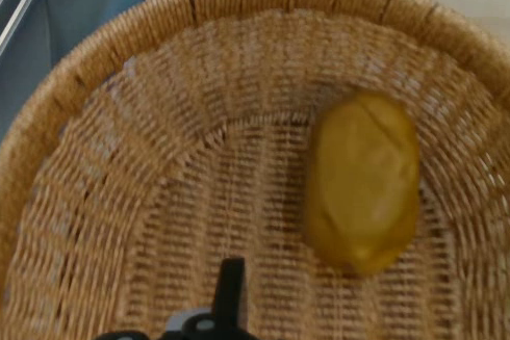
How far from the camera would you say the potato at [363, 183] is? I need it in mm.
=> 276 millimetres
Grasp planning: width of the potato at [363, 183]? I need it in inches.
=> 2.0 inches
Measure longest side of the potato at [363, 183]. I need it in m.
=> 0.089 metres
